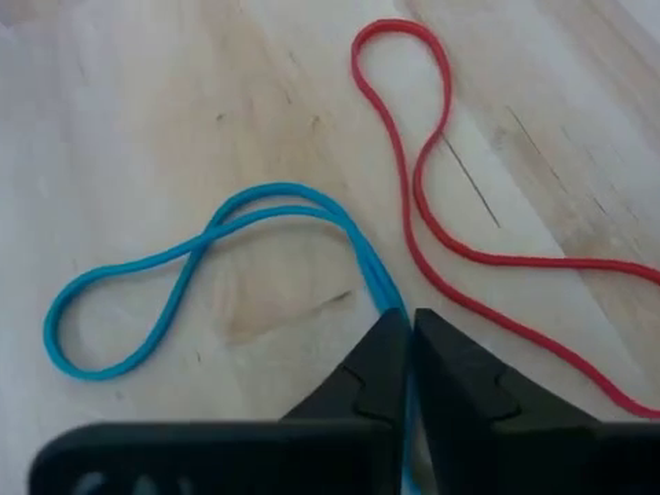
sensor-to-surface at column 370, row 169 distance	10.9 centimetres
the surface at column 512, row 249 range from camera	10.1 centimetres
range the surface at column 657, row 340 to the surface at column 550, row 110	6.2 centimetres
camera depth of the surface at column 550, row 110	11.2 centimetres
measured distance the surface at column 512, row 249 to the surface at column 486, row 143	2.8 centimetres
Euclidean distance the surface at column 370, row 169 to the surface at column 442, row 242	2.5 centimetres
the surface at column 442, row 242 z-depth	10.2 centimetres
